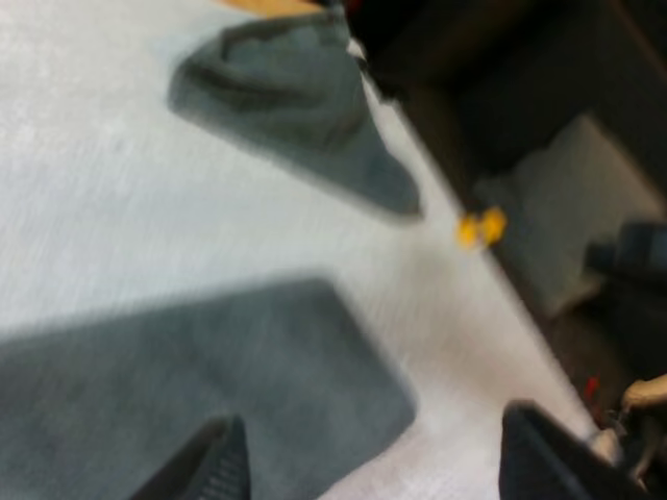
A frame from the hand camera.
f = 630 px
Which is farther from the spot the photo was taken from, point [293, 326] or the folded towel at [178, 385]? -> point [293, 326]
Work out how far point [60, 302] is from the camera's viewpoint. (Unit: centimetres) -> 30.1 centimetres
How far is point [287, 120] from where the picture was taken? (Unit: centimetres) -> 50.5 centimetres
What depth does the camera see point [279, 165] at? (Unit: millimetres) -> 477 millimetres
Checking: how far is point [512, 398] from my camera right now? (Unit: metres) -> 0.540 metres
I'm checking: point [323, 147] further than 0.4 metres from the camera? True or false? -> true
